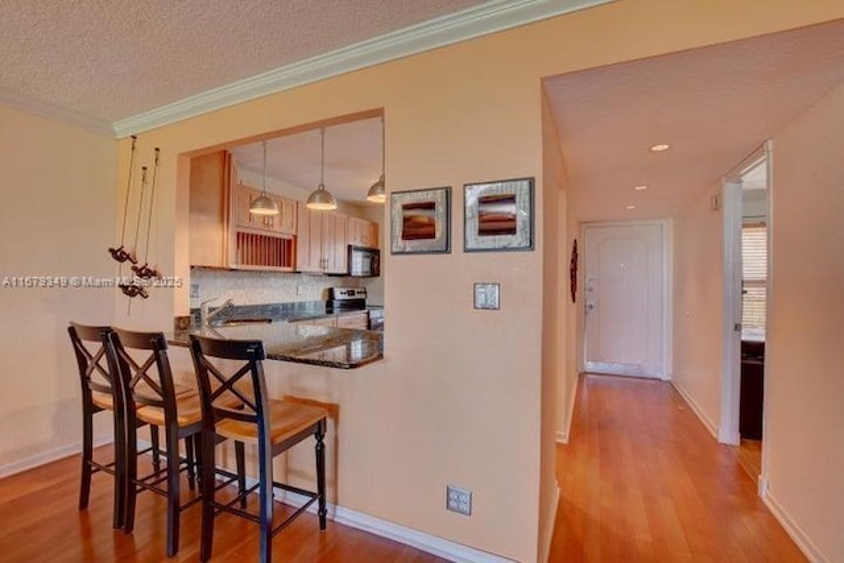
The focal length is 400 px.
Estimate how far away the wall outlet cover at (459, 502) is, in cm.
178.3
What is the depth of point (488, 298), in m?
1.713
